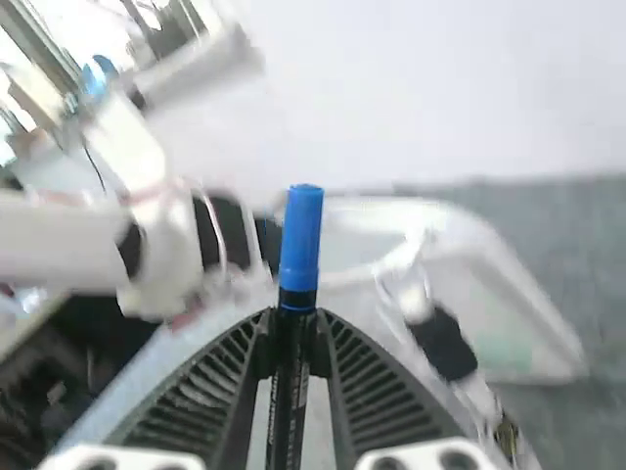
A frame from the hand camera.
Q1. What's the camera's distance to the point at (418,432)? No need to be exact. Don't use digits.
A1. Three inches.

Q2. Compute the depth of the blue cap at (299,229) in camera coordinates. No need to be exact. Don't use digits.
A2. Four inches.

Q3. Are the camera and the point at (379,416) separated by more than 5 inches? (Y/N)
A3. N.

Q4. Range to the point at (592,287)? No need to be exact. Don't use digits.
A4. Fourteen inches.

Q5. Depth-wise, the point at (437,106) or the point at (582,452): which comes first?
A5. The point at (582,452).

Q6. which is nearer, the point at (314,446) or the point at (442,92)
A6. The point at (314,446).

